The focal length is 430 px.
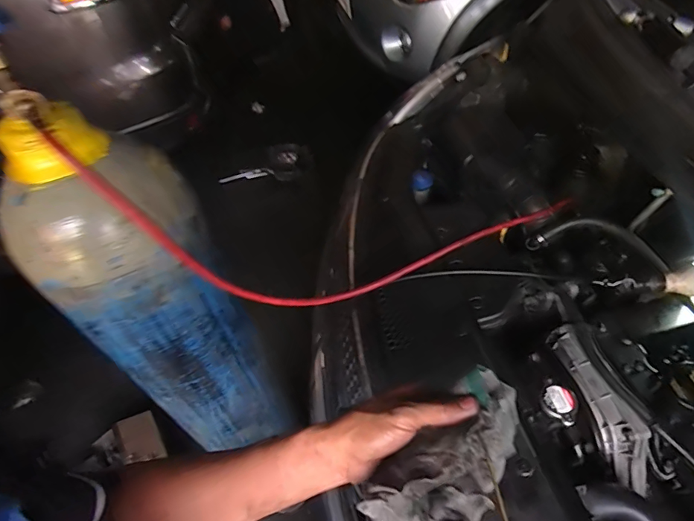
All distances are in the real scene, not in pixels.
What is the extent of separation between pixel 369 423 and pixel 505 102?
3.297 feet

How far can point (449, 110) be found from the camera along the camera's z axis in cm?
108.5

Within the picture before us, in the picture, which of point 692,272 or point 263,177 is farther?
point 263,177

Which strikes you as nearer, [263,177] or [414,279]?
[414,279]

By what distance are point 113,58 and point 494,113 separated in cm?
134.7

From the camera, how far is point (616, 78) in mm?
989

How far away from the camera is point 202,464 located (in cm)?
41.2

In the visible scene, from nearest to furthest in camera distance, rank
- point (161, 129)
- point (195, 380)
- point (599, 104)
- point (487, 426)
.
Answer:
point (487, 426) → point (195, 380) → point (599, 104) → point (161, 129)

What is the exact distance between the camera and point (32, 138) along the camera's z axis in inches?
15.98

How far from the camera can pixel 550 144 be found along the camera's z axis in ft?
3.233

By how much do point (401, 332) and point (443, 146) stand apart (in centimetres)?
63.3

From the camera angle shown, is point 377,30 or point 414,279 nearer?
point 414,279

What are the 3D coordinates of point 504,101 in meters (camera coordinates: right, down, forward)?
(0.408, -0.412, 1.125)

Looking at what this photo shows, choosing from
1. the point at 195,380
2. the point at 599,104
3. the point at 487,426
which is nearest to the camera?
the point at 487,426

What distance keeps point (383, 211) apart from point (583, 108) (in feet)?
1.993

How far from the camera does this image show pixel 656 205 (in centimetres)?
94.9

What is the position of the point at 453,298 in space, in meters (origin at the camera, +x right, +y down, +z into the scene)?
(0.169, 0.061, 0.685)

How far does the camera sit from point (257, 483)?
399 mm

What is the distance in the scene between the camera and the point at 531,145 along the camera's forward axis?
100.3 centimetres

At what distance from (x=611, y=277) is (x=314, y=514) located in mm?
1150

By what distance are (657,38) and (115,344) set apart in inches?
37.59

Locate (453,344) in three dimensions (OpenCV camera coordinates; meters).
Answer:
(0.162, 0.129, 0.661)

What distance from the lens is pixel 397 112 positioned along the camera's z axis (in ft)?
3.569
